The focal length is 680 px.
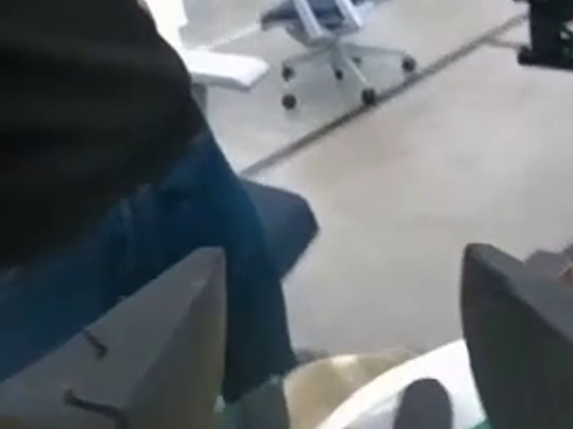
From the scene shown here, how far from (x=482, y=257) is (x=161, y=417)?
0.053 meters

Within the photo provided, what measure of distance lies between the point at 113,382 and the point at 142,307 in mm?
16

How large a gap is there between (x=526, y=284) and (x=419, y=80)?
323.5 cm

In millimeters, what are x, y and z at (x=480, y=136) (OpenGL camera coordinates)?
(747, 304, -2590)

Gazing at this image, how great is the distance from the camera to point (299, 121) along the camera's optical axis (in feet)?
10.019

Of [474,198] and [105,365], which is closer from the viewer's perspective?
[105,365]

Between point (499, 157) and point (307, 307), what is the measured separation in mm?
973

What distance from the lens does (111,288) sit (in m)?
0.704

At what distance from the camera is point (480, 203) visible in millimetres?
2190

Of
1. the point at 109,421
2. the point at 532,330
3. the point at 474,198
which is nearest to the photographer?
the point at 109,421

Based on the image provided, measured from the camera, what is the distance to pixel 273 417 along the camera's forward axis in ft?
0.742

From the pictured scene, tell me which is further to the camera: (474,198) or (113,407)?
(474,198)

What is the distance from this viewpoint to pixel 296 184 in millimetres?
2567

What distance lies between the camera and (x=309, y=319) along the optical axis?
1.879m

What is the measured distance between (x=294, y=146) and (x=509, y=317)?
276.8 cm

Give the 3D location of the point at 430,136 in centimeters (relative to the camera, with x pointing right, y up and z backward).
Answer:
(57.2, 31.4, -267.5)

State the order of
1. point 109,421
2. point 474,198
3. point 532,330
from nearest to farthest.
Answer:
1. point 109,421
2. point 532,330
3. point 474,198

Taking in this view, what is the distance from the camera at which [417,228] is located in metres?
2.149

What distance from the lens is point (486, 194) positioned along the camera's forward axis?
2217mm

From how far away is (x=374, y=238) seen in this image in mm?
2144

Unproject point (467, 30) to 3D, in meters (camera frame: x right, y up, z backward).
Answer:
(1.009, 1.028, -3.683)

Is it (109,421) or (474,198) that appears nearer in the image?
(109,421)
